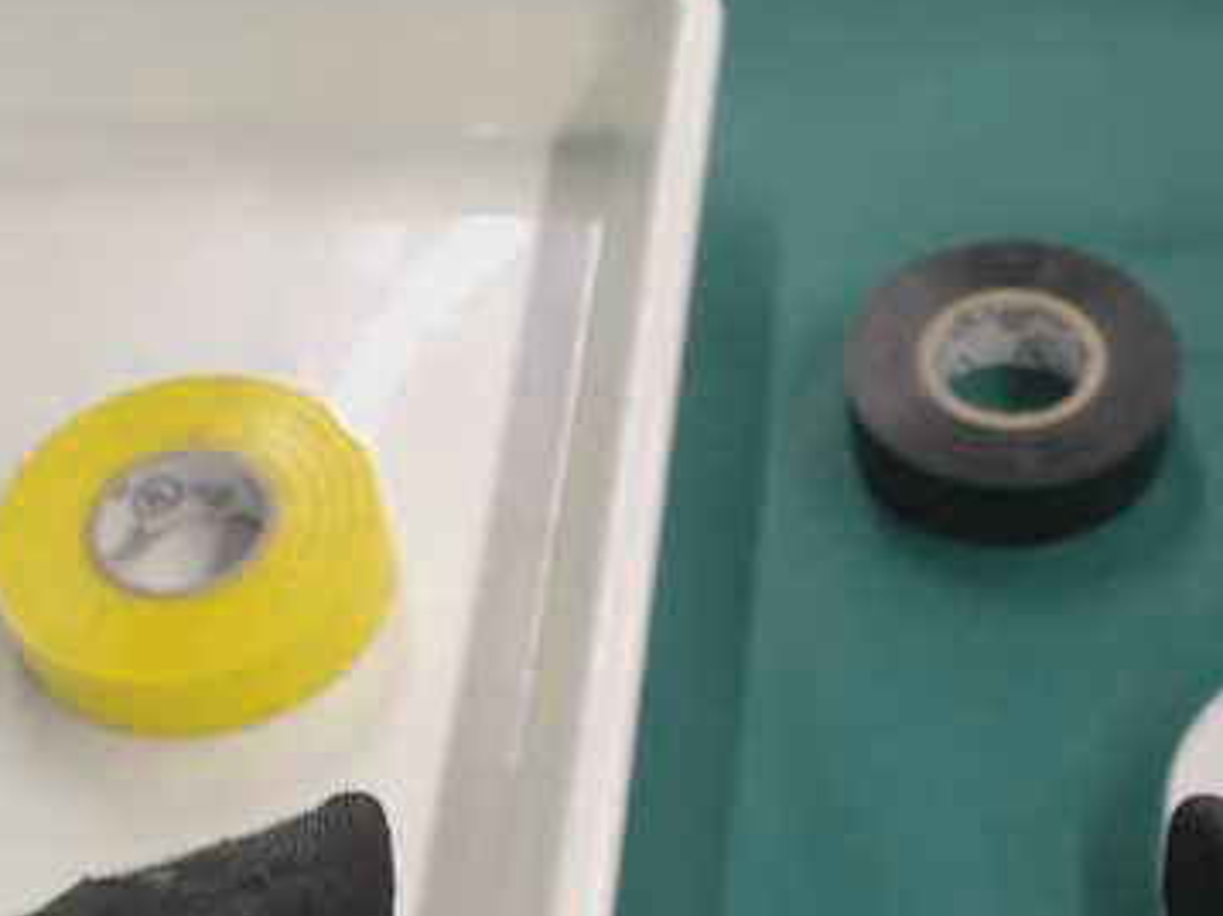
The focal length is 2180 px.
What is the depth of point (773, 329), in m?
0.467
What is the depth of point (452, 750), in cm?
41.1
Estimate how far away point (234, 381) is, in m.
0.432
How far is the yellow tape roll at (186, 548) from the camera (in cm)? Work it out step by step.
Physical span ≈ 7.3 cm
Edges: (6, 618), (378, 494)
Span in pixels = sqrt((378 - 6)^2 + (618 - 494)^2) = 392 px
Depth = focal length * physical span / span in pixels = 2180 * 7.3 / 392 = 40.6 cm
